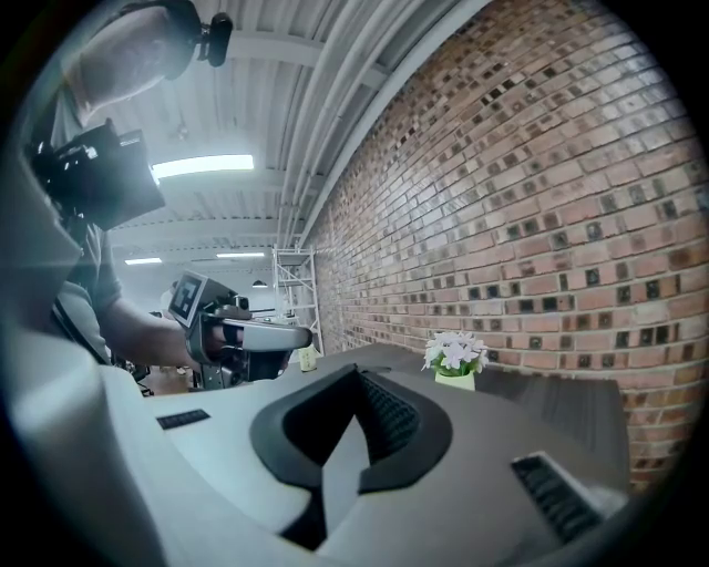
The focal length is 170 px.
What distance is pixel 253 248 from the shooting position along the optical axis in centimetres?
430.4

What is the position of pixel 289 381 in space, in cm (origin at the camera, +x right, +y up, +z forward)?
(-26.9, -42.4, 59.8)

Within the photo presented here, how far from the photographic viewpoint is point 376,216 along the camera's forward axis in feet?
3.64

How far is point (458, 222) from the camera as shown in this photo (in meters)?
0.60

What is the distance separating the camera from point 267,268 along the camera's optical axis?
474.8 centimetres

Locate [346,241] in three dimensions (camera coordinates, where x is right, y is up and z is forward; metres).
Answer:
(-0.084, 0.349, 1.557)

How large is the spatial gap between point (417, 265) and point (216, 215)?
153.91 inches

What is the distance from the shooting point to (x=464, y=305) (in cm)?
59.9

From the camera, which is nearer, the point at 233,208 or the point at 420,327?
the point at 420,327

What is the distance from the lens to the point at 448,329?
669mm

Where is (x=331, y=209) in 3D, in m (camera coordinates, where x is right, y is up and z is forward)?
(-0.273, 0.812, 1.872)

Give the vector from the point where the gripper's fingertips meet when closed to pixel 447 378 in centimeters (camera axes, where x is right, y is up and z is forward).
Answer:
(27.4, -23.7, 30.1)

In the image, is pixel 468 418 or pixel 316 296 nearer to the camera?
pixel 468 418

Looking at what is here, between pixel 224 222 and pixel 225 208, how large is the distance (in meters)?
0.43

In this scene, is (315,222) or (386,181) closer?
(386,181)

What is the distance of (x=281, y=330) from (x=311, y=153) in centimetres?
184.7

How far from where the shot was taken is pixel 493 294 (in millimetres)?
495

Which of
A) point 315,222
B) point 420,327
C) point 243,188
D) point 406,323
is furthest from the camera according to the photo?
point 315,222

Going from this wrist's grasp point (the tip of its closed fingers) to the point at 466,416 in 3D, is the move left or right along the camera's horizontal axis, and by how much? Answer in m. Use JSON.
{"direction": "right", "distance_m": 0.291}

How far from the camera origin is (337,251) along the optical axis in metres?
1.78

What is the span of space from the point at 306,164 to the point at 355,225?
94.2 cm

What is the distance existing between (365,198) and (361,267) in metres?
0.54

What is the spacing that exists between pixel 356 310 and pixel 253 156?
1694mm

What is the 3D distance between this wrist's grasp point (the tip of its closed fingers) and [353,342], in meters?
1.53

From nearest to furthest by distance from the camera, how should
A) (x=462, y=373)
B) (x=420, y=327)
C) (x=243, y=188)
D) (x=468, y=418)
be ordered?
(x=468, y=418) → (x=462, y=373) → (x=420, y=327) → (x=243, y=188)

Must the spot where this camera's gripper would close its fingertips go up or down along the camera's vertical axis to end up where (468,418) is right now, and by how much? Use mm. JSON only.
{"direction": "down", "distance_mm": 298}

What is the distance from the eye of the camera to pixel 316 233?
99.16 inches
